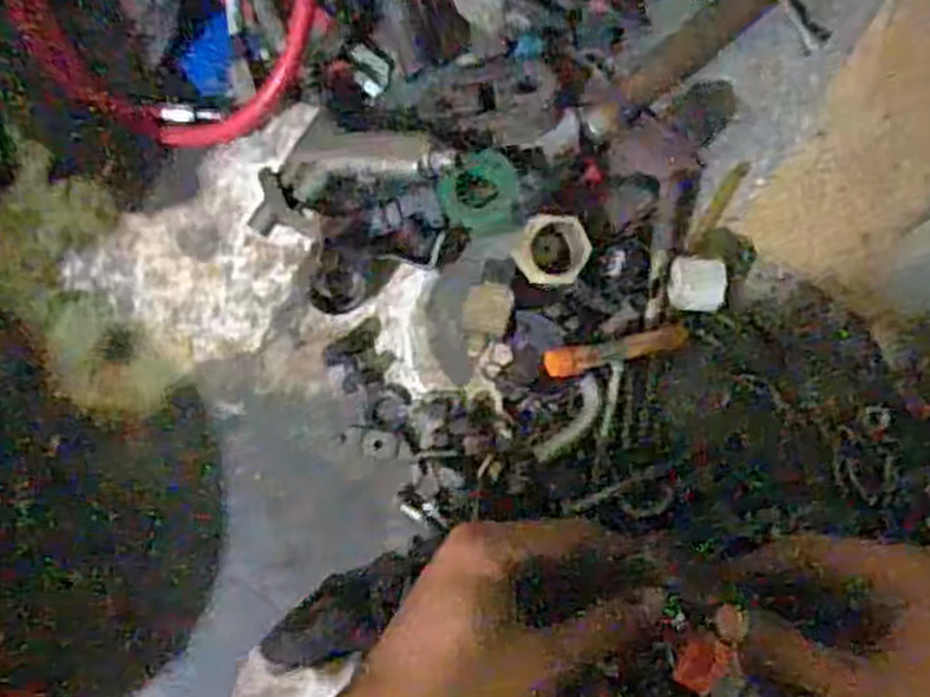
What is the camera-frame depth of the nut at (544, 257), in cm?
46.1
